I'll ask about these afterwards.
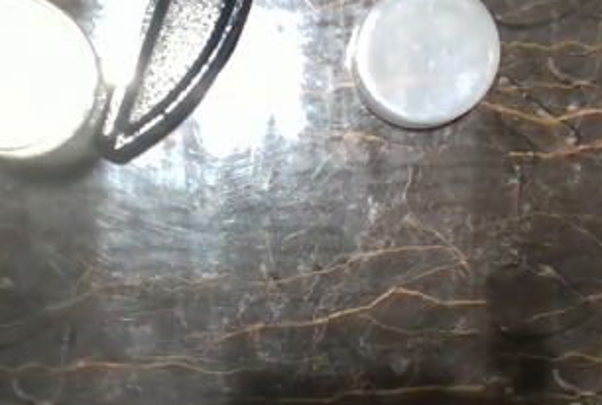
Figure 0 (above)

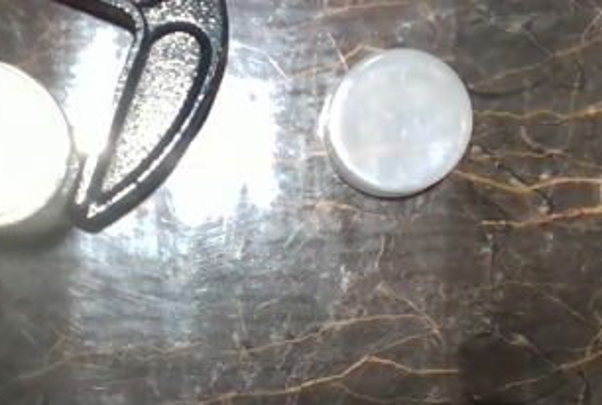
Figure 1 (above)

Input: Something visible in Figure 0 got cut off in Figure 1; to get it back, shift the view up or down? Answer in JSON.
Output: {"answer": "down"}
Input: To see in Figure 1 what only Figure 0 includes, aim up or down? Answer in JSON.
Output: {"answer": "down"}
